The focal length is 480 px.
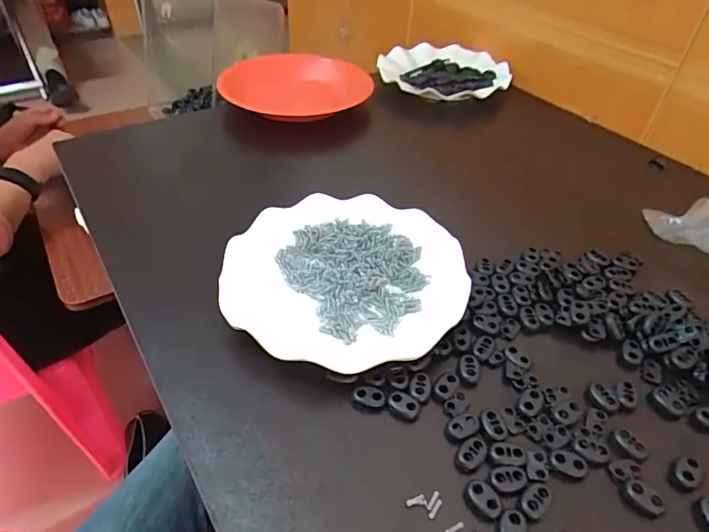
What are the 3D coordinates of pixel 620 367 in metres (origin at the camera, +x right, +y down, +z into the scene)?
(0.187, 0.071, 0.337)

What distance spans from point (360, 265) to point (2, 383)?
660 millimetres

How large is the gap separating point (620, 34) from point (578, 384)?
53.6 cm

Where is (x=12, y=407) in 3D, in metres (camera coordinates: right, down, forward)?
(-0.585, 0.242, 0.798)

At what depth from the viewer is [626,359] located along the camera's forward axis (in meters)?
0.34

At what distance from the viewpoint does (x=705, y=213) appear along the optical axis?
0.43 m

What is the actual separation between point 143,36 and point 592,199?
2.28 metres

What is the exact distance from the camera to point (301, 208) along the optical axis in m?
0.42

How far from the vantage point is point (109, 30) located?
2.37m

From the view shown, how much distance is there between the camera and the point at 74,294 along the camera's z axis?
0.64 m

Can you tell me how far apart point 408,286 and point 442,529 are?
173 millimetres

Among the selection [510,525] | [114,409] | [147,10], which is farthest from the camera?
[147,10]

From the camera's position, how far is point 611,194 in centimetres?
61.2

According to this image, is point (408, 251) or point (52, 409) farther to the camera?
point (52, 409)

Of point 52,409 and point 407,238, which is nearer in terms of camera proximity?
point 407,238

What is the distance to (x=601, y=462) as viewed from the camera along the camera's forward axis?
280 millimetres

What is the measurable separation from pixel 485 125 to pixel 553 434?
1.458 feet

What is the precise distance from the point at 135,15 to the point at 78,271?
2158 millimetres

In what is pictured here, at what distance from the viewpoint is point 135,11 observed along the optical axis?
230.6 centimetres

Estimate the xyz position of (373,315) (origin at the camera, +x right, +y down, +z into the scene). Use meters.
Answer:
(0.014, 0.037, 0.356)

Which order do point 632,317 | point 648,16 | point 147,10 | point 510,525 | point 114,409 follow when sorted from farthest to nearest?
point 147,10
point 114,409
point 648,16
point 632,317
point 510,525

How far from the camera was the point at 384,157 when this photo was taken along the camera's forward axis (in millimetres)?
608

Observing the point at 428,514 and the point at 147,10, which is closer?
the point at 428,514
